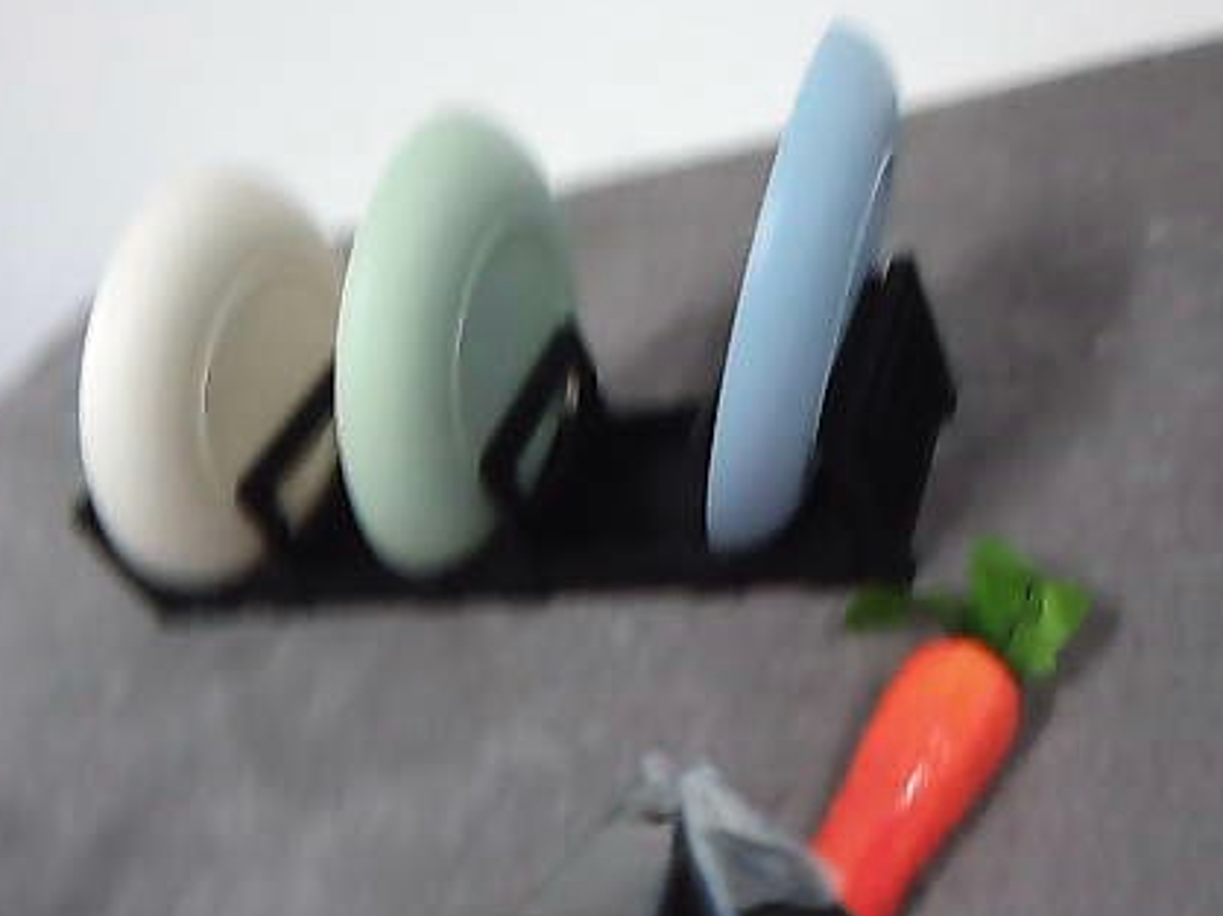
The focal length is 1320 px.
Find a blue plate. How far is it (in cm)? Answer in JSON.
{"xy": [829, 179], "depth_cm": 40.0}
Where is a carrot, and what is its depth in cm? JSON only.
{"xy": [946, 715], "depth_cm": 40.9}
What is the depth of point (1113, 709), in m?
0.428
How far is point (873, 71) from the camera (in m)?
0.416
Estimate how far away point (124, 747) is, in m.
0.613
